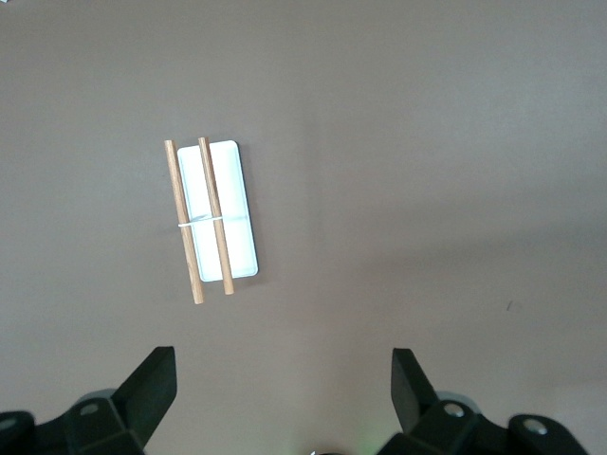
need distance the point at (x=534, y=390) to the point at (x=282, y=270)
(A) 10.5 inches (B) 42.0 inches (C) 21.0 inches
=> C
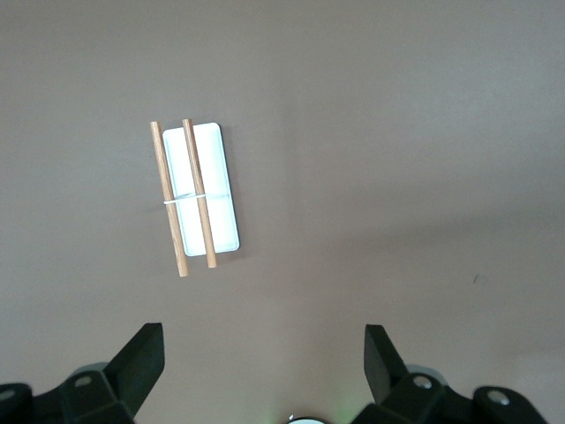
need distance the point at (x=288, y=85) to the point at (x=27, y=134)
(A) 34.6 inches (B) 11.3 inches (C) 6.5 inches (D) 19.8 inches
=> D
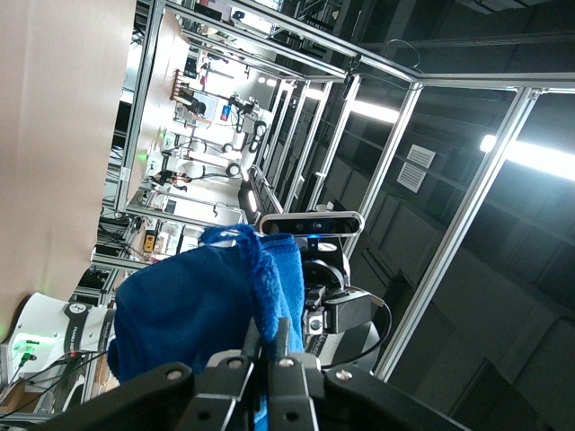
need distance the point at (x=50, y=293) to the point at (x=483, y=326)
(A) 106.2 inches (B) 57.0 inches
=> A
